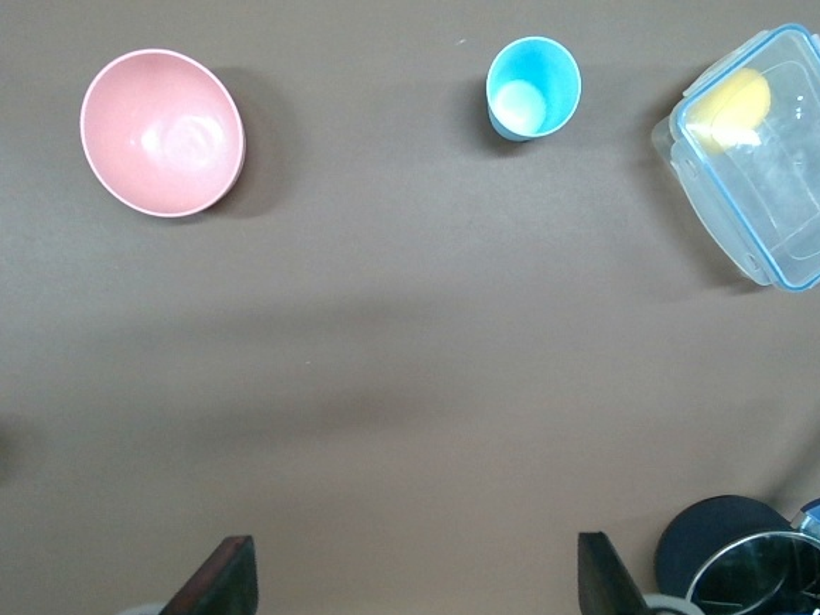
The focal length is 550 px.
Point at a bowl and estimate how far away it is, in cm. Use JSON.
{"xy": [161, 123], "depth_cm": 50.0}
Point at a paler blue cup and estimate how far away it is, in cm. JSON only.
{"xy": [532, 77], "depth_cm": 50.0}
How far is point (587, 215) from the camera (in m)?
0.542
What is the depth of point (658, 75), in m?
0.519
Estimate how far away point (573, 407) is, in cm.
57.8
